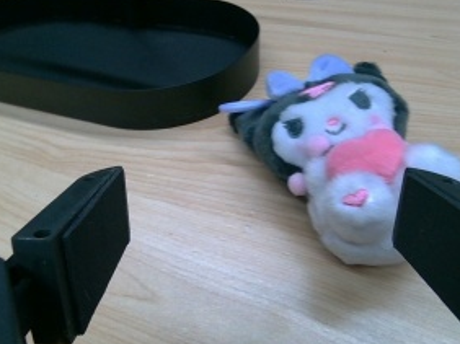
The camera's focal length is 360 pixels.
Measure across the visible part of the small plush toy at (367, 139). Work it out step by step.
Physical size ≈ 6.4 cm
Endpoints: (297, 194), (407, 108)
Apparent size = √((407 − 297)² + (194 − 108)²) = 140 px
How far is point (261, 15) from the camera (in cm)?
36.1
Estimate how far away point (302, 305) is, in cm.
14.4
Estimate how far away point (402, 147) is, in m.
0.13
